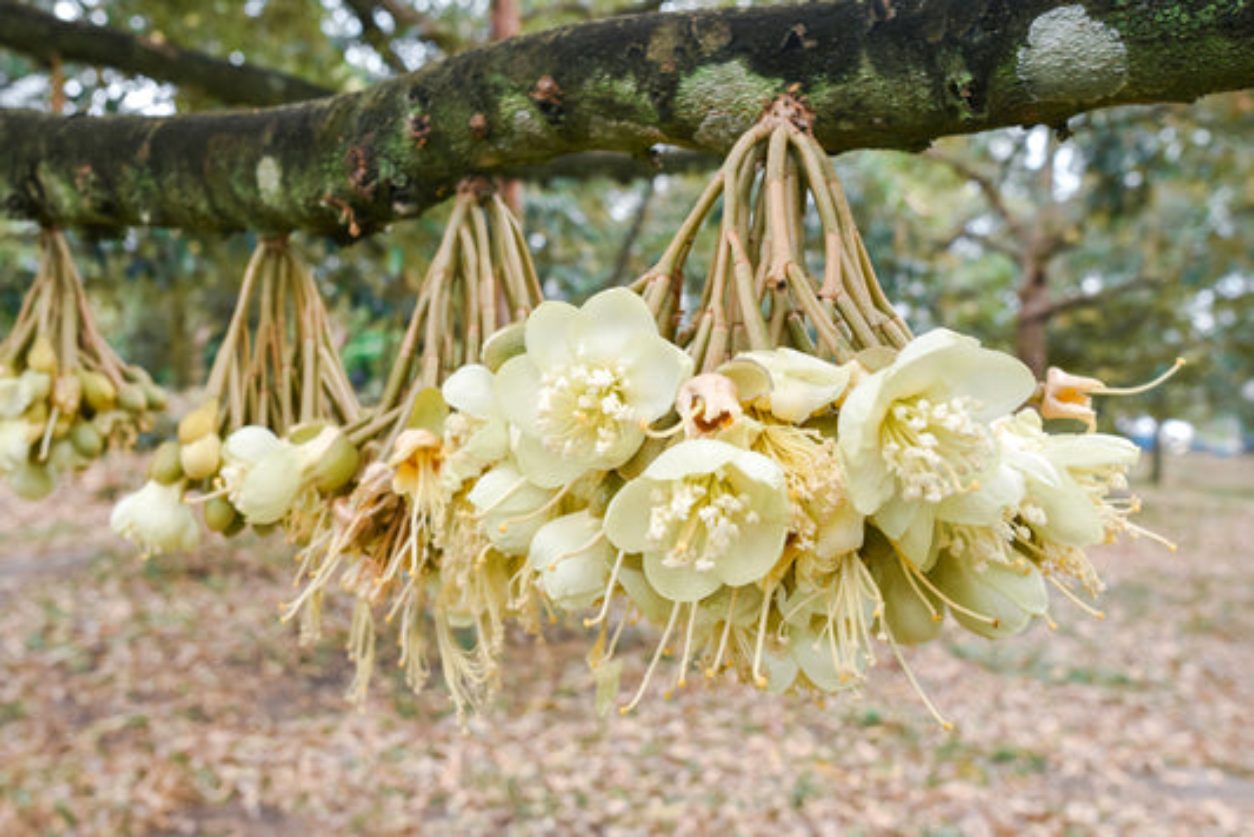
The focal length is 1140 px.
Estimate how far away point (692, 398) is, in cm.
32.8
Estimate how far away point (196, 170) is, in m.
0.616
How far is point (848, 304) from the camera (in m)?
0.361
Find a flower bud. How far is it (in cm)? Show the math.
Location: (156, 518)
Opposite edges: (114, 506), (198, 532)
Size in the image = sqrt((198 - 114)**2 + (532 - 506)**2) = 88 px
Real size ~ 4.1 cm
Distance from the camera = focal length * real size / size in the image = 1140 * 4.1 / 88 = 53.1 cm
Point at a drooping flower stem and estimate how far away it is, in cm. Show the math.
Location: (777, 255)
Opposite edges: (763, 114), (789, 346)
Size in the image = sqrt((789 - 763)**2 + (346 - 114)**2) = 233 px
Real size ~ 7.7 cm
Distance from the camera = focal length * real size / size in the image = 1140 * 7.7 / 233 = 37.7 cm
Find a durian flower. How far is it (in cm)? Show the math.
Location: (925, 433)
Opposite edges: (876, 523), (977, 342)
Size in the image = sqrt((977 - 876)**2 + (523 - 342)**2) = 207 px
Real size ~ 5.7 cm
Distance from the camera = focal length * real size / size in the image = 1140 * 5.7 / 207 = 31.4 cm
